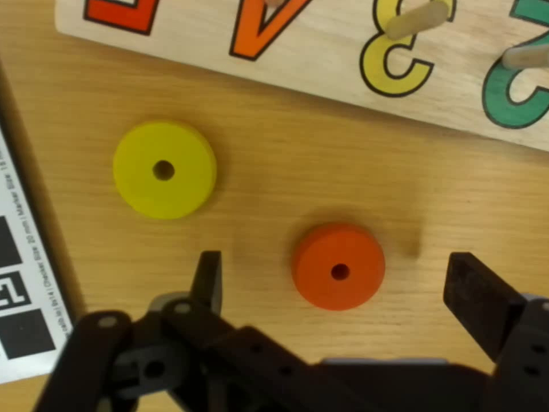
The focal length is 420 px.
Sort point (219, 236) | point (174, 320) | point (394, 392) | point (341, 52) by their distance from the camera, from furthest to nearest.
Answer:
1. point (219, 236)
2. point (341, 52)
3. point (174, 320)
4. point (394, 392)

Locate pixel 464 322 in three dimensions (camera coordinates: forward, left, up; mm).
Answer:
(148, -66, -40)

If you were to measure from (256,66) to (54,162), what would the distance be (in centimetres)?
8.5

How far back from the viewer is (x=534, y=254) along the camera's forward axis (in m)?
0.183

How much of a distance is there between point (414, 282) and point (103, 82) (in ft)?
0.487

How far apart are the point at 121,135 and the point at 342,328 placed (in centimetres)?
12.4

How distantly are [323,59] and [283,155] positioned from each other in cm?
3.8

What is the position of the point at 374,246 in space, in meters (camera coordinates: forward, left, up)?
(0.165, -0.039, -0.016)

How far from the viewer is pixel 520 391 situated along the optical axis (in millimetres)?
79

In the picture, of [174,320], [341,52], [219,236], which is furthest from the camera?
[219,236]

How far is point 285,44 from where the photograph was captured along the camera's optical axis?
138mm

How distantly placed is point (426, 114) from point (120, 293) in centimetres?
14.0

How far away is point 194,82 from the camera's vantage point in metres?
0.151

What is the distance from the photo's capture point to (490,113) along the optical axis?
151 mm

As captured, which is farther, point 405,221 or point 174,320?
point 405,221

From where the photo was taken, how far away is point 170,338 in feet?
0.357

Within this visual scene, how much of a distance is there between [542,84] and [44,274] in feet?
0.641

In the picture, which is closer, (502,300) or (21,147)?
(502,300)

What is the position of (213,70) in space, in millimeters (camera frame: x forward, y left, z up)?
(150, 22, 49)

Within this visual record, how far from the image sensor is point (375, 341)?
0.630 ft

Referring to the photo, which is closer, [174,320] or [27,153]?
[174,320]

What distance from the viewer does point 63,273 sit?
0.170 m

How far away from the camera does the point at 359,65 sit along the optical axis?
14.2 cm
